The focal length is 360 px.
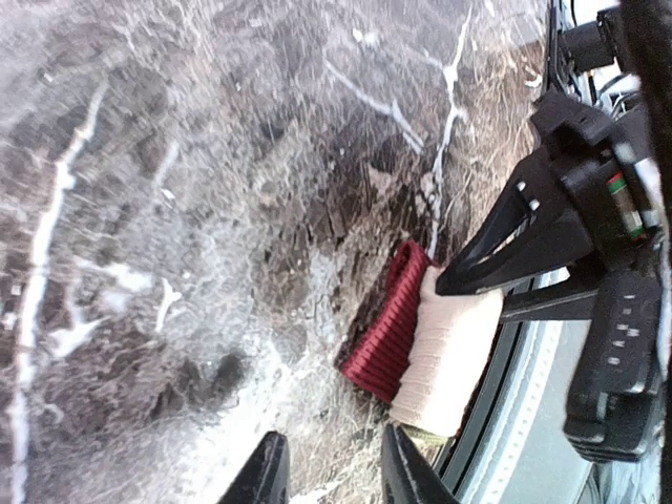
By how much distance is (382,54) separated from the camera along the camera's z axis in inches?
6.78

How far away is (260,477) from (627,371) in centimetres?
8.7

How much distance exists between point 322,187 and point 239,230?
0.135 ft

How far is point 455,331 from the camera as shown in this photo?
0.141m

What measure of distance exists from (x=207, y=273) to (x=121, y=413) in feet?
0.195

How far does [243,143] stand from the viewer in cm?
13.0

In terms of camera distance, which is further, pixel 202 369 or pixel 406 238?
pixel 406 238

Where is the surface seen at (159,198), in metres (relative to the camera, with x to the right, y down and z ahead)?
(-0.057, -0.019, 0.113)

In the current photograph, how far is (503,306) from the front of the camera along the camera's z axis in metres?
0.153

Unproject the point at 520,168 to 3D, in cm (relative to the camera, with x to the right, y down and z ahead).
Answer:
(8.9, -3.9, 14.8)

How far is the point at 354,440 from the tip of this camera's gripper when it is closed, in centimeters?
7.6

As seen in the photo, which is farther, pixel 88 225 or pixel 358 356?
pixel 358 356

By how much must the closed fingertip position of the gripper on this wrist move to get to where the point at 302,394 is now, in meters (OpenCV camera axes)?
(-0.012, 0.007, 0.052)

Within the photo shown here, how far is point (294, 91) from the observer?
0.143 metres

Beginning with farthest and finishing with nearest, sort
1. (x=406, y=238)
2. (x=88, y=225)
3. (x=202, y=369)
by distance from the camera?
(x=406, y=238) → (x=202, y=369) → (x=88, y=225)

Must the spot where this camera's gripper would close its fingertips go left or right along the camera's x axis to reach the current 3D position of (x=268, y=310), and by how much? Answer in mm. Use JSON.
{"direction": "left", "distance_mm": 25}

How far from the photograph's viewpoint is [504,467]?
236 millimetres

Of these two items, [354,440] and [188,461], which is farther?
[354,440]

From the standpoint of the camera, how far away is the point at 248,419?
0.128 metres

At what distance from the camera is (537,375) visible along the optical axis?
259mm

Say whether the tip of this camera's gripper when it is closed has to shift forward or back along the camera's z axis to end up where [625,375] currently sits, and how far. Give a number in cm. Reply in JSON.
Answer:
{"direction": "back", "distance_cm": 2.9}

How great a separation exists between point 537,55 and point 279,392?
402mm

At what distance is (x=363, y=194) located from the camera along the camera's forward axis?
162mm

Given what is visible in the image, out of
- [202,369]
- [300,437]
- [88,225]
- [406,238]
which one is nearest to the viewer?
[88,225]

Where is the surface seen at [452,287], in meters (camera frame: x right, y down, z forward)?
(0.056, 0.015, 0.156)

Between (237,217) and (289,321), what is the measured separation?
4.5 centimetres
